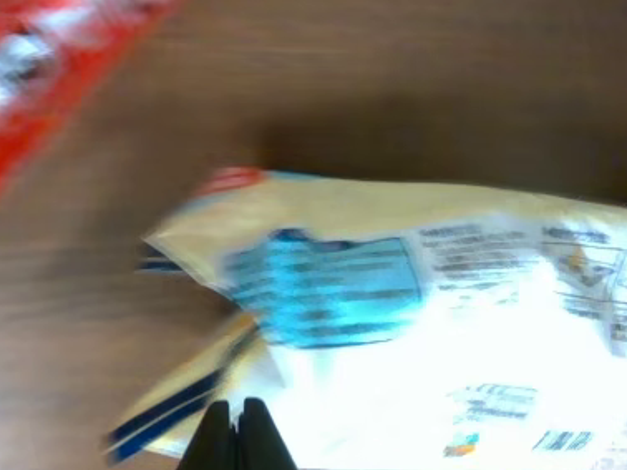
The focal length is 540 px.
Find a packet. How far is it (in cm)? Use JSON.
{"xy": [470, 311], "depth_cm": 16.7}
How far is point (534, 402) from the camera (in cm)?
19.2
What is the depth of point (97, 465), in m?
0.249
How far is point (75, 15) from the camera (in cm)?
15.5
